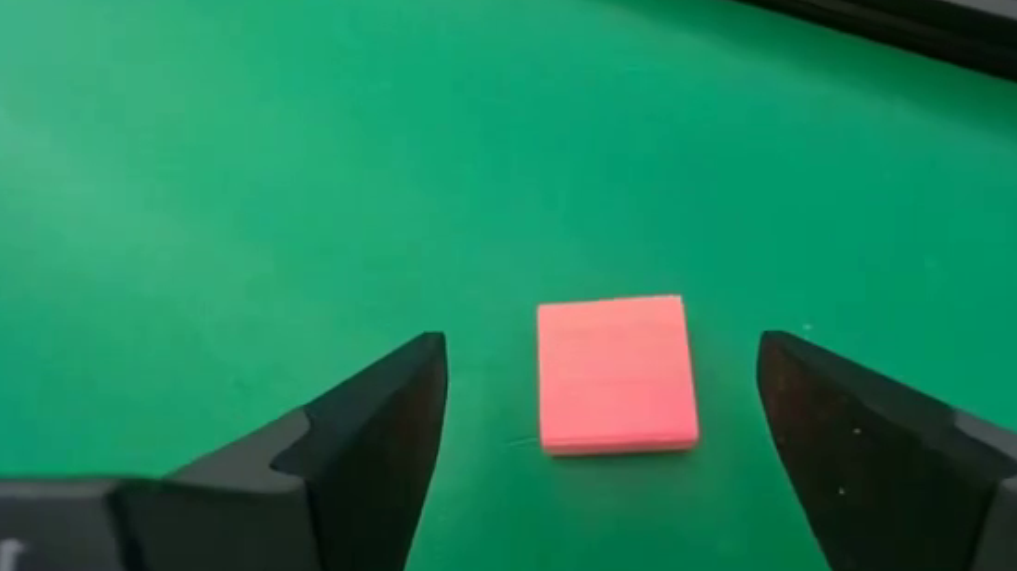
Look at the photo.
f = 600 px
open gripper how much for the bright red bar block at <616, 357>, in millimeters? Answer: around 32 millimeters
